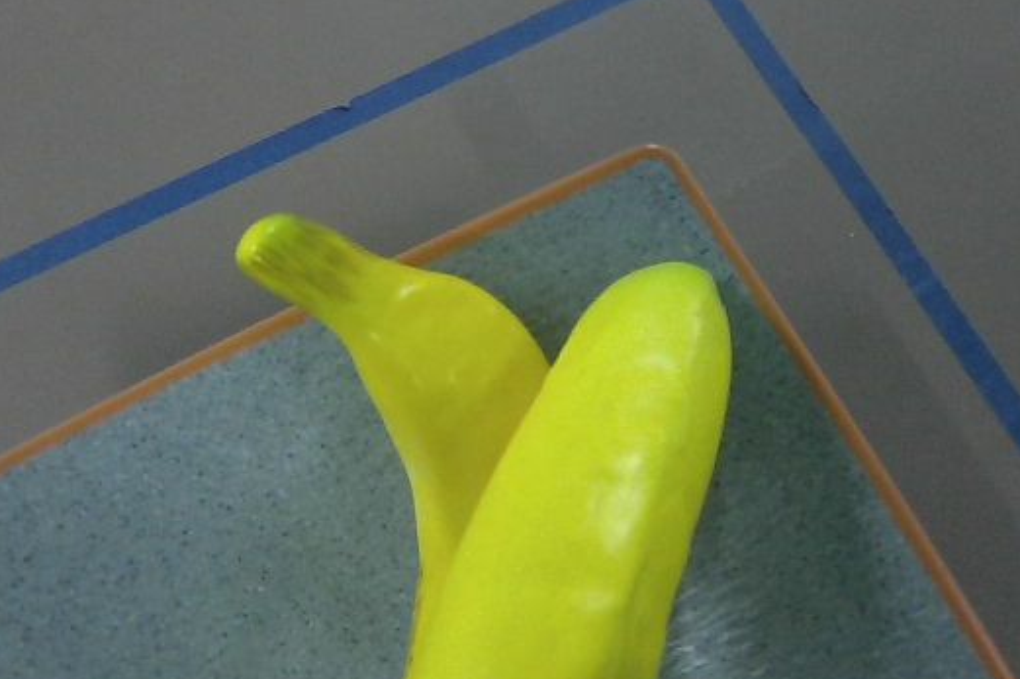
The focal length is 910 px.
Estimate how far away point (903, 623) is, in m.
0.205
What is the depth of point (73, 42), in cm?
31.3
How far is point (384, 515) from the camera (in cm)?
22.2
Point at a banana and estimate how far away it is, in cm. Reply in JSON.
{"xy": [543, 640], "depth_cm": 15.4}
